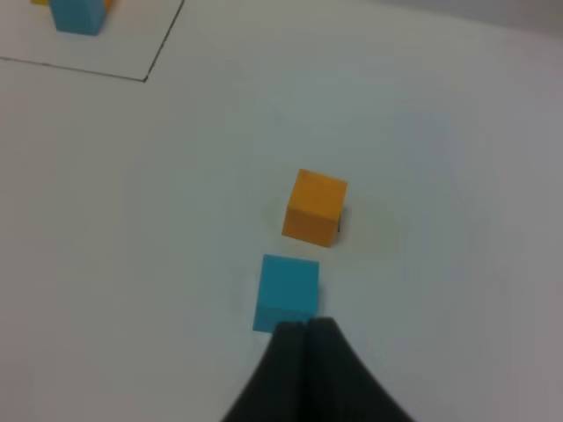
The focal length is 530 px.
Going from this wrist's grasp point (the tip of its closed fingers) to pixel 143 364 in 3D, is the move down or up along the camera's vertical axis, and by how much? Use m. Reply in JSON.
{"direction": "down", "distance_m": 0.070}

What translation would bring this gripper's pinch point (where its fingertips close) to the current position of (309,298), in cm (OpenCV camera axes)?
(1.4, 2.8, 23.5)

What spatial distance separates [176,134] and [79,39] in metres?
0.160

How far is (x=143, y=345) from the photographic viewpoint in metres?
0.360

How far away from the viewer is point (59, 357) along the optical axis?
34.8 centimetres

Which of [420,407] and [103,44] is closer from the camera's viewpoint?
[420,407]

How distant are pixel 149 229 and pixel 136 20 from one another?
268 millimetres

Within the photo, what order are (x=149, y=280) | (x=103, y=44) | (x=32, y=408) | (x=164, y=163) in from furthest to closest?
(x=103, y=44)
(x=164, y=163)
(x=149, y=280)
(x=32, y=408)

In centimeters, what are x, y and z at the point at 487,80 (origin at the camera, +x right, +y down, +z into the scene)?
(22.2, -14.3, 58.8)

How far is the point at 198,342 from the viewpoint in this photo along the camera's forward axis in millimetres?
366

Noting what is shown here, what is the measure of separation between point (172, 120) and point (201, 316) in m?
0.197

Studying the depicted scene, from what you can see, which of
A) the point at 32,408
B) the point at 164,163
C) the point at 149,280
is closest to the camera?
the point at 32,408

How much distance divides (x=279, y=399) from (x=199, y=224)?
1.140 feet

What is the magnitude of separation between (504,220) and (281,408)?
0.431m

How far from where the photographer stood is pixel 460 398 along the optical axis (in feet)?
1.198

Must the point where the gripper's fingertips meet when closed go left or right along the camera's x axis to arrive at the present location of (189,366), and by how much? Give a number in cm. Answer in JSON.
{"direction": "left", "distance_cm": 6.5}

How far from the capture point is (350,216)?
0.450 m

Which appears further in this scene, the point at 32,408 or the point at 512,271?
the point at 512,271

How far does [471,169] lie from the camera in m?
0.502

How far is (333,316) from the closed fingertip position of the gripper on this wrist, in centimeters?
27.7

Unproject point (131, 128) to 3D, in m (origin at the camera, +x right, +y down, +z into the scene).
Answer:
(-0.135, -0.074, 0.477)

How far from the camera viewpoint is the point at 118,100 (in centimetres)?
49.6

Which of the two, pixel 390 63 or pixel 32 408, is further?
pixel 390 63

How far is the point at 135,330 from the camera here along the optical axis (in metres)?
0.366

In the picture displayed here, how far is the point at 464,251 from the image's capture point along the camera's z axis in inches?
17.41

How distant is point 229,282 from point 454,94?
32.8 centimetres

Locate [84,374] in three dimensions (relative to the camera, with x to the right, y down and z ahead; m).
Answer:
(-0.126, 0.104, 0.343)
